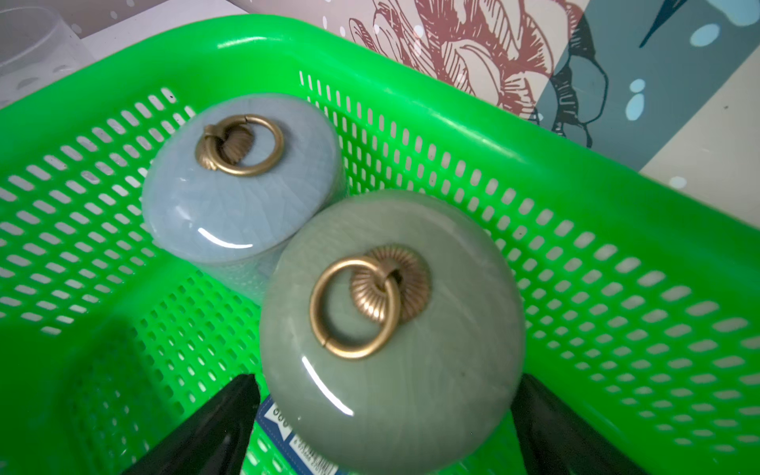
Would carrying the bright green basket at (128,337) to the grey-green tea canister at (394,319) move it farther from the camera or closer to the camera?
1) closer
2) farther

1) closer

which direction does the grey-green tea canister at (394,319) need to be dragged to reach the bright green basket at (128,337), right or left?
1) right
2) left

2) left

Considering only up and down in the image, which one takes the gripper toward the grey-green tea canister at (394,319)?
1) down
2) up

2) up

